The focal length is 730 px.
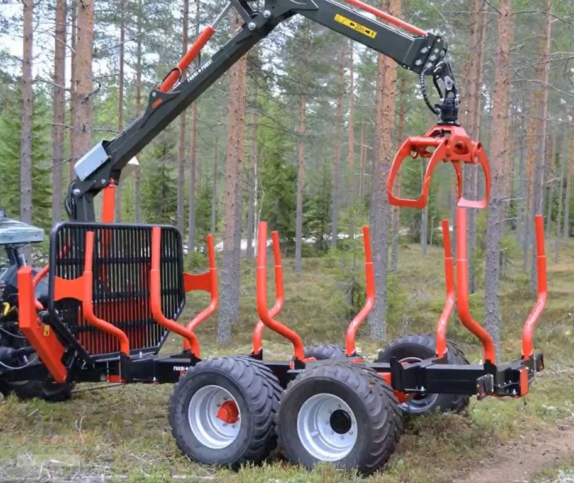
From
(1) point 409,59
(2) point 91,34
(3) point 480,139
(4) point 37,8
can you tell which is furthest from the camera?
(3) point 480,139

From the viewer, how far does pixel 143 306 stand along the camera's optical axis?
8.03 m

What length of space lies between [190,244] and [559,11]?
53.9 ft

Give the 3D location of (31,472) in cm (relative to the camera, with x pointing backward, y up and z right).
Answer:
(-589, -188, -208)

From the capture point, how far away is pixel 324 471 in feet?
19.0

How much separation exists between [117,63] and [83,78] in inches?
819

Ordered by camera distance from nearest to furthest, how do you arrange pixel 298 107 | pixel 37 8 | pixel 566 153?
pixel 37 8 < pixel 298 107 < pixel 566 153

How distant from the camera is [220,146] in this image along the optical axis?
48469mm

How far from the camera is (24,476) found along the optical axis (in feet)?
19.1

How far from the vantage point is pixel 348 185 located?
43.3 meters

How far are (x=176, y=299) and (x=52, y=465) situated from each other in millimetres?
2778

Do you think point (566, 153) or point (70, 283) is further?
point (566, 153)

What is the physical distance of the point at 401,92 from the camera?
2952cm

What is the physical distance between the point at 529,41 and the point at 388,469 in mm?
25122

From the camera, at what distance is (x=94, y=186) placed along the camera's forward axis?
8.35 metres

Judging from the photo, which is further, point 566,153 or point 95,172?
point 566,153

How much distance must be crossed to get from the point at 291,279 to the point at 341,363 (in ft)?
77.6

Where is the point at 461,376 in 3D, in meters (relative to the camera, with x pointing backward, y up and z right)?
(-6.18, -1.15, 1.49)

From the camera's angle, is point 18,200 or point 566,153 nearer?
point 18,200

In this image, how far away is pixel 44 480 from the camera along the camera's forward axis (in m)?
5.72

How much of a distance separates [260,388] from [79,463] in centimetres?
164

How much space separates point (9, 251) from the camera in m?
8.66

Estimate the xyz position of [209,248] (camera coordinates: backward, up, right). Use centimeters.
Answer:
(-815, -8, -87)
